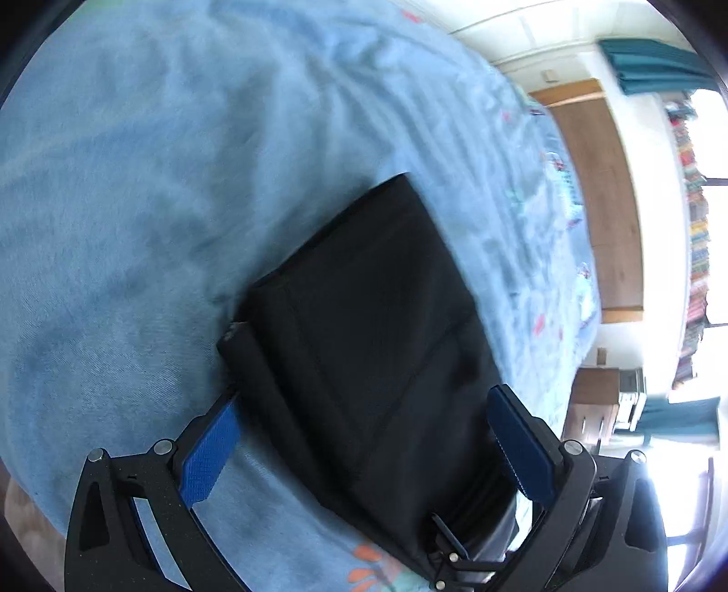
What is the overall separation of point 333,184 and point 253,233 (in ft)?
0.199

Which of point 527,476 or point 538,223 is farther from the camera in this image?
point 538,223

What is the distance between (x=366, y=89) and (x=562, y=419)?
1.271 meters

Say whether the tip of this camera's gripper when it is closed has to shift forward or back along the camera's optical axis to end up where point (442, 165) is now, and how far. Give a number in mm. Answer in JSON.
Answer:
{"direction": "forward", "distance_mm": 106}

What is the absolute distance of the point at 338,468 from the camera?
111mm

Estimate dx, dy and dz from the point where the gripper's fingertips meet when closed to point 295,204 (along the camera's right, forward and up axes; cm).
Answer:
(-3.6, 0.6, 8.8)

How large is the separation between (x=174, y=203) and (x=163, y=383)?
78 mm

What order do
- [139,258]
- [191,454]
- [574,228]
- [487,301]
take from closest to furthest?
[191,454] < [139,258] < [487,301] < [574,228]

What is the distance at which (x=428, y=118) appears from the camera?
23.1 cm

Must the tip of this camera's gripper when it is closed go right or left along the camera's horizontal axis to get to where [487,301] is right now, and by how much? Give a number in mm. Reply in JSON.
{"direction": "right", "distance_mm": 127}

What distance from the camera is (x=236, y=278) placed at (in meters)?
0.115

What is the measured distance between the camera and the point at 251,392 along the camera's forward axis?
9.5cm

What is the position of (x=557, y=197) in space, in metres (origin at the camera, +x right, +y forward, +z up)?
(0.694, 0.787, 0.397)

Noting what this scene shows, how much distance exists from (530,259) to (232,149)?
445 mm

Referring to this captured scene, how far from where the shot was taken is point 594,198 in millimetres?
1065

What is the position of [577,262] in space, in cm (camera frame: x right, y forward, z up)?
(94.2, 97.8, 19.9)

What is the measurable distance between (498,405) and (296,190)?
0.142 m

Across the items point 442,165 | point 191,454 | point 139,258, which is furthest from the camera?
point 442,165

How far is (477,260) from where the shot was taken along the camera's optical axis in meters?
0.265

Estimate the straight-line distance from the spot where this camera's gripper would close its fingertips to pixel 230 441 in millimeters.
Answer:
69

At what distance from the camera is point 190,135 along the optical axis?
9.9 centimetres

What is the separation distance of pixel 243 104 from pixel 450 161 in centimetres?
20.4

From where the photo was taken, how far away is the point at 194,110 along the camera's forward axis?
0.097 m

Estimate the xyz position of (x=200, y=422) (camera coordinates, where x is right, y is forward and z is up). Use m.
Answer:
(-0.055, 0.076, -0.039)

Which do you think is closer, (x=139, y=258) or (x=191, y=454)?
(x=191, y=454)

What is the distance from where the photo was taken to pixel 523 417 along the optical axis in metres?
0.079

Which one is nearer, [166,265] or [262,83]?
[166,265]
